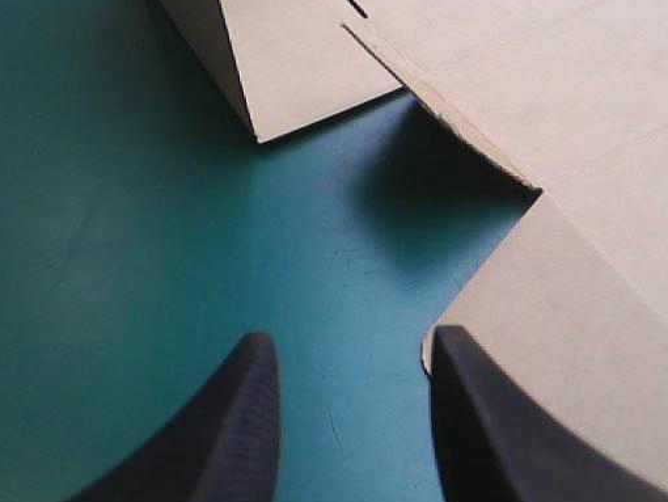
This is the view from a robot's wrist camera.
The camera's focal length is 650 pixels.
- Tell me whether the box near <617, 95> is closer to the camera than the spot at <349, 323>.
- No
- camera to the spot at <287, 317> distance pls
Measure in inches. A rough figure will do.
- 11 in
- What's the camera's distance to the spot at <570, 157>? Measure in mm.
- 327 mm
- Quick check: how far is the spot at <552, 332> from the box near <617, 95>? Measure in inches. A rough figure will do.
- 6 in
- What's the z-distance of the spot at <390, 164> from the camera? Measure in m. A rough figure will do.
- 0.33 m
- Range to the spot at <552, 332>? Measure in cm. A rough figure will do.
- 28 cm
